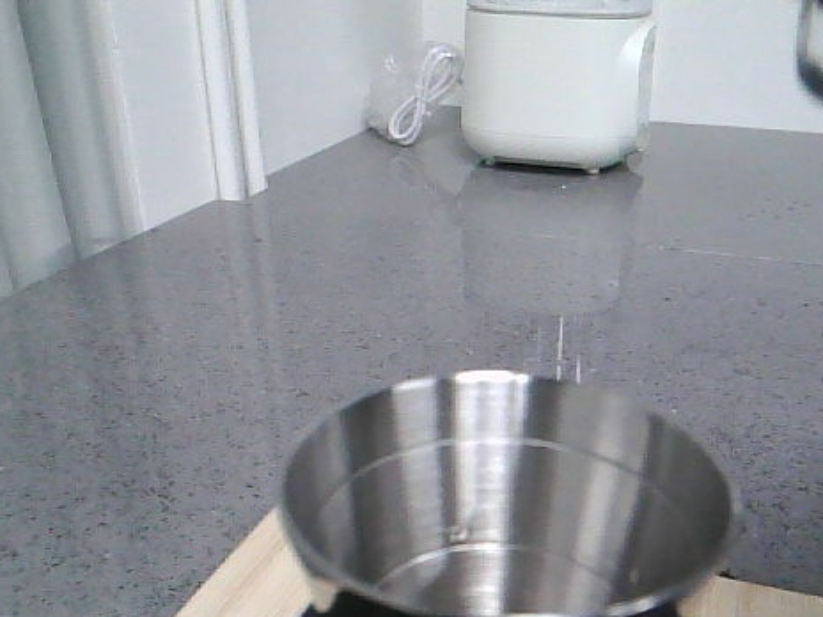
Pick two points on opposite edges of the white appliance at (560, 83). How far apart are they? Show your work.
Physical size ≈ 21.1 cm
Endpoints: (463, 80), (649, 87)
Apparent size = √((649 - 463)² + (87 - 80)²) = 186 px
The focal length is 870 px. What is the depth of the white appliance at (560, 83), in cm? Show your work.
Depth = focal length × physical size / apparent size = 870 × 21.1 / 186 = 98.7 cm
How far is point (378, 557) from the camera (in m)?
0.108
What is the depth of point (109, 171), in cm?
70.8
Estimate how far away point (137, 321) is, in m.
0.586
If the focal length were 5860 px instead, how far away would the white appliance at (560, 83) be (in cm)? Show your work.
Depth = focal length × physical size / apparent size = 5860 × 21.1 / 186 = 664.8 cm
